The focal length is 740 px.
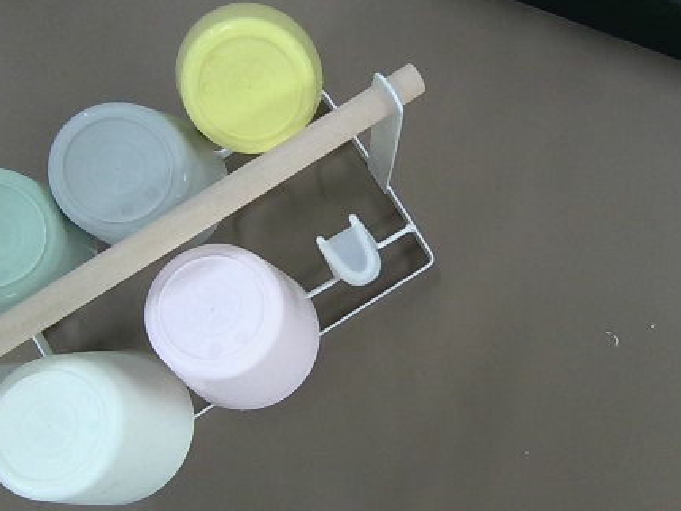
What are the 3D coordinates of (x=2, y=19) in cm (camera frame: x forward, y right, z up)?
(48.2, -21.3, 14.9)

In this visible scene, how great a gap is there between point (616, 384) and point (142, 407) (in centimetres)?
29.5

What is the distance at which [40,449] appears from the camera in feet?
0.974

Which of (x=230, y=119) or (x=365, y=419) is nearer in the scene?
(x=230, y=119)

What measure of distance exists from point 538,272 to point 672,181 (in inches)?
4.30

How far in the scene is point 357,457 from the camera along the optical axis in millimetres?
454

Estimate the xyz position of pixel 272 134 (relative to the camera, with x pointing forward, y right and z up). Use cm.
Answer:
(32.3, -2.9, 5.3)

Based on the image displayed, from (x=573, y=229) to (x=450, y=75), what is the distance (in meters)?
0.129

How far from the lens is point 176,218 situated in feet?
0.968

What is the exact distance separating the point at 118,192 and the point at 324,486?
23.3cm

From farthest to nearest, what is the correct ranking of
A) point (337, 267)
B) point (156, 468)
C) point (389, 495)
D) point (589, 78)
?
point (589, 78)
point (389, 495)
point (156, 468)
point (337, 267)

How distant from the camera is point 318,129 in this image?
0.298 m

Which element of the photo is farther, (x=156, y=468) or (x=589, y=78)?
(x=589, y=78)

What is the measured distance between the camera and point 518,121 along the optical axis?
47.8 centimetres

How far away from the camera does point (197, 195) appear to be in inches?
11.70

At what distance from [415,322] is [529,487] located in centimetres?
12.5

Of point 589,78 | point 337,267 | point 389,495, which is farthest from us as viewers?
point 589,78

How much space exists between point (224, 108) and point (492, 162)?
0.215m

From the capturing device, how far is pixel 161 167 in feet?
1.027

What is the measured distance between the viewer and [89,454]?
298 millimetres

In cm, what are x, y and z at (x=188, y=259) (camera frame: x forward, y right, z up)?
(30.9, -6.3, -0.2)

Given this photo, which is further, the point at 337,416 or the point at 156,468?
the point at 337,416

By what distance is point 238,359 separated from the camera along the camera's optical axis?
0.992 ft
